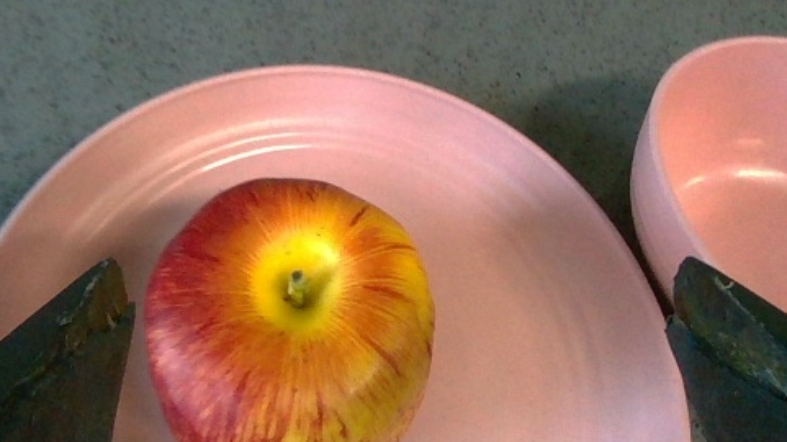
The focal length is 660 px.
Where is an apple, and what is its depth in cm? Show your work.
Position in the image: (292, 334)
Opposite edges: (149, 363), (432, 302)
Size in the image = sqrt((432 - 149)**2 + (363 - 302)**2) = 289 px
Physical size ~ 6.2 cm
Distance = focal length * physical size / size in the image = 660 * 6.2 / 289 = 14.2 cm
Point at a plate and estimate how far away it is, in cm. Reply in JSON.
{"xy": [527, 303], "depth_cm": 21.0}
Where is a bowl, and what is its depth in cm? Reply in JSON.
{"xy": [750, 187], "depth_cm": 25.6}
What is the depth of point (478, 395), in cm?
19.5
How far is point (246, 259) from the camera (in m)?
0.14
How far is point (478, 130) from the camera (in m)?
0.23
